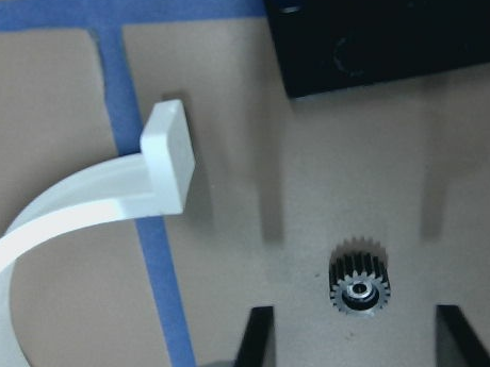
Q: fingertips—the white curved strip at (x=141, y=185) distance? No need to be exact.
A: Approximately 82 mm.
